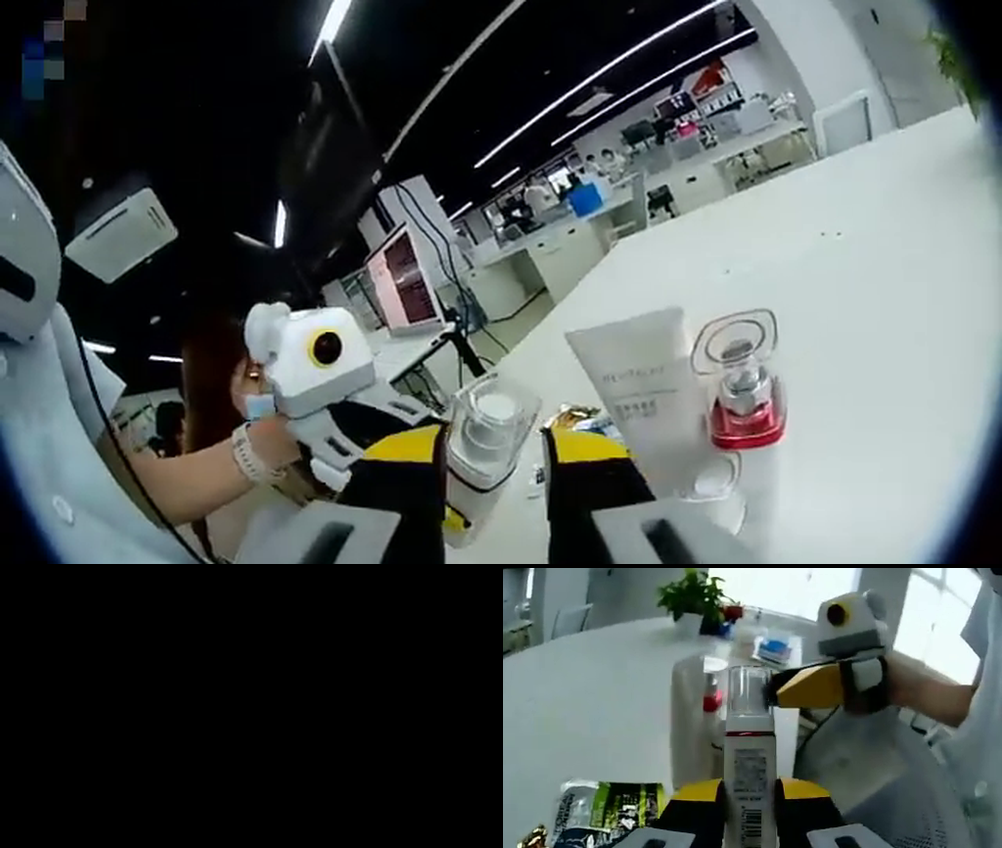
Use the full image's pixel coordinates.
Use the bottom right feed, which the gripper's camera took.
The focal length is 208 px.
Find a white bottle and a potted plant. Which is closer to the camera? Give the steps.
White bottle: at (750, 793), depth ≈ 10.0 cm
Potted plant: at (693, 597), depth ≈ 88.0 cm
Comparison: 10.0 < 88.0
Answer: white bottle
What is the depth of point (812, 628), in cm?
212.0
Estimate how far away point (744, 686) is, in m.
0.12
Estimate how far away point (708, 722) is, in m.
0.22
